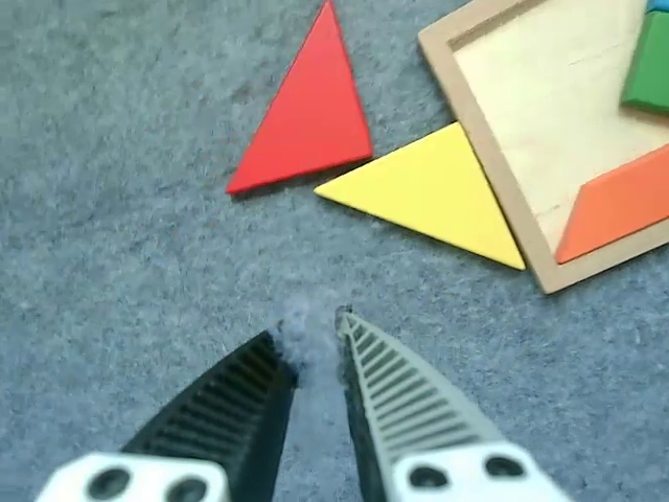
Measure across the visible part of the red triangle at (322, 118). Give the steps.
Physical size: about 4.5 cm
Opposite edges: (276, 94), (371, 144)
Size in the image = sqrt((371 - 276)^2 + (144 - 94)^2) = 107 px
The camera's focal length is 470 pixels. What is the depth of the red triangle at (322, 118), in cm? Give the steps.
Depth = focal length * physical size / size in the image = 470 * 4.5 / 107 = 19.8 cm
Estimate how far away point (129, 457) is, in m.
0.07
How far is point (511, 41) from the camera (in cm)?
18.9
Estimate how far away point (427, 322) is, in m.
0.21
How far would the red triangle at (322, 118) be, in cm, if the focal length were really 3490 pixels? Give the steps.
Depth = focal length * physical size / size in the image = 3490 * 4.5 / 107 = 146.8 cm
